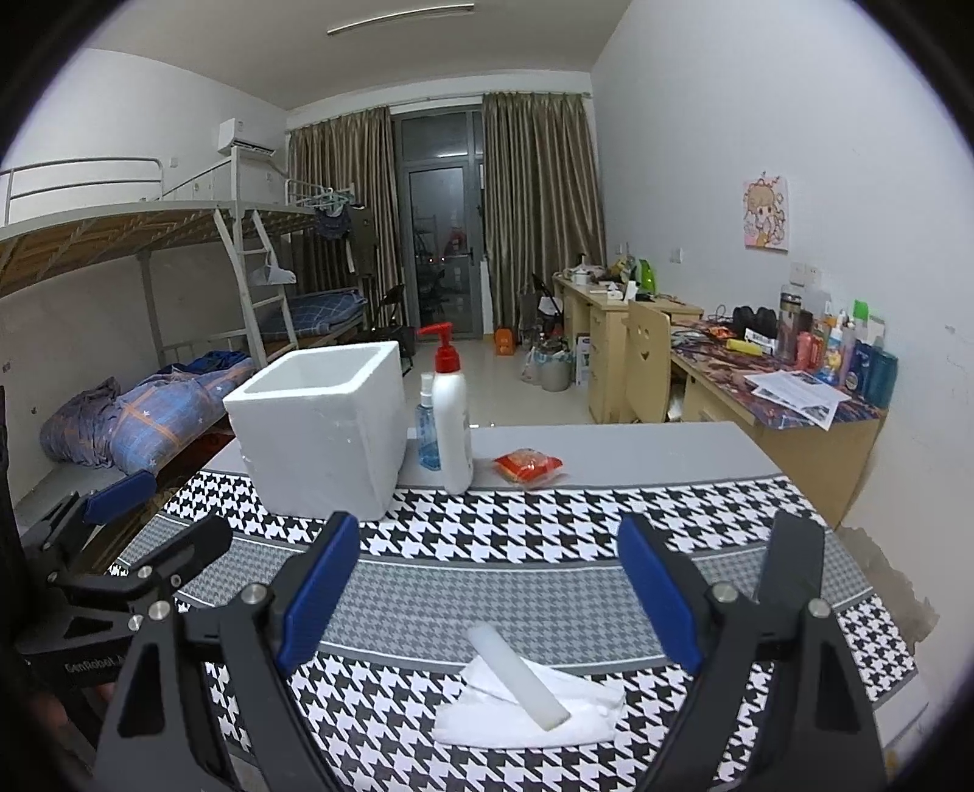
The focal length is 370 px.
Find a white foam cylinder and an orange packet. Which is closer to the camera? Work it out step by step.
White foam cylinder: at (518, 677), depth ≈ 21.7 cm
Orange packet: at (527, 466), depth ≈ 44.6 cm
Depths: 21.7 < 44.6
Closer: white foam cylinder
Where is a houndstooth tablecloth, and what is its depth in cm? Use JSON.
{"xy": [548, 537], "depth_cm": 36.6}
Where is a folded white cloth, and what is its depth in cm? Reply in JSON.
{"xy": [585, 713], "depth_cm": 18.4}
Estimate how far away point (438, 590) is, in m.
0.311
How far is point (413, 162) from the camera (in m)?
3.253
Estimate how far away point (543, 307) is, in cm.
308.8
